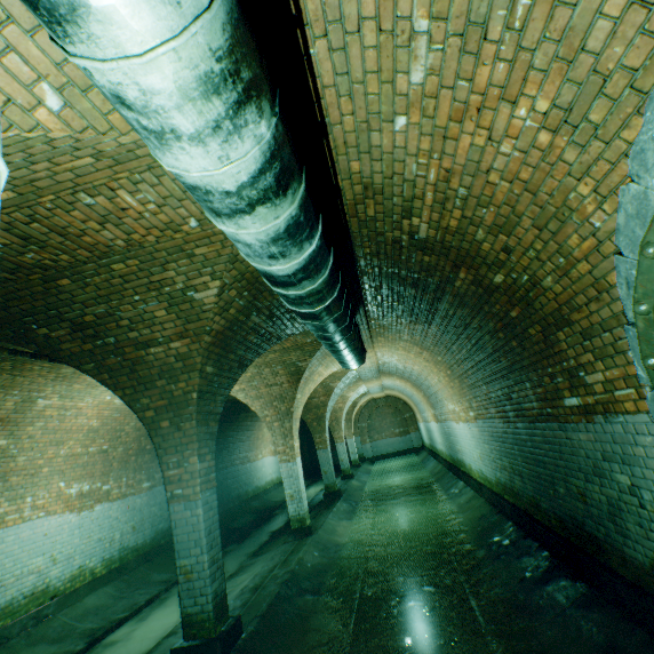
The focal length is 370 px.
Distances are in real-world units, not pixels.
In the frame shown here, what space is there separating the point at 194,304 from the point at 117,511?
8.53 m

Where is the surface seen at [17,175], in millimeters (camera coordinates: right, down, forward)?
(-2037, -995, 2496)

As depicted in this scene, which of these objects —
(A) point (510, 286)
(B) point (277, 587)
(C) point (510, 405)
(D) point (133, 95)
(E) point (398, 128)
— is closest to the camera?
(D) point (133, 95)

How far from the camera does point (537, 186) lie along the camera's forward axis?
8.40 ft

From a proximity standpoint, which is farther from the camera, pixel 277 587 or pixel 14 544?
pixel 14 544

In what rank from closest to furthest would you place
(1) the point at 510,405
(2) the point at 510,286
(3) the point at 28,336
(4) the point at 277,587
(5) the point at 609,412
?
(5) the point at 609,412
(2) the point at 510,286
(3) the point at 28,336
(1) the point at 510,405
(4) the point at 277,587

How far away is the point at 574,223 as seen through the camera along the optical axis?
256 centimetres

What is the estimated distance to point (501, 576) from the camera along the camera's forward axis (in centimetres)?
529

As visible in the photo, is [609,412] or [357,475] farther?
[357,475]

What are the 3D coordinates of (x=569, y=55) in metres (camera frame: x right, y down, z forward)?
(1.18, -1.31, 1.78)

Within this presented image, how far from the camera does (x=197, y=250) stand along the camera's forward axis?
12.6 ft

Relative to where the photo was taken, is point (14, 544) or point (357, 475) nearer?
point (14, 544)

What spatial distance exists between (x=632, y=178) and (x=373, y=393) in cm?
2219

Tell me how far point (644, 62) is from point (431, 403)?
1431 cm

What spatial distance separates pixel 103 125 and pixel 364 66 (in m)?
1.60

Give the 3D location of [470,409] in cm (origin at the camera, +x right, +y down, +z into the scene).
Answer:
(339, 197, 850)

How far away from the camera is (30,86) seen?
1.91 metres

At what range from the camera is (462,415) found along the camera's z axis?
9.63 metres

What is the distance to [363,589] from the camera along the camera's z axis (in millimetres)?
6349

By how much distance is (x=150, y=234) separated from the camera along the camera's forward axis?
352 centimetres

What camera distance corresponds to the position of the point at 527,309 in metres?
3.85

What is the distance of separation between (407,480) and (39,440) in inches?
560

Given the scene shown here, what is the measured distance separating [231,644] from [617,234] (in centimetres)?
576
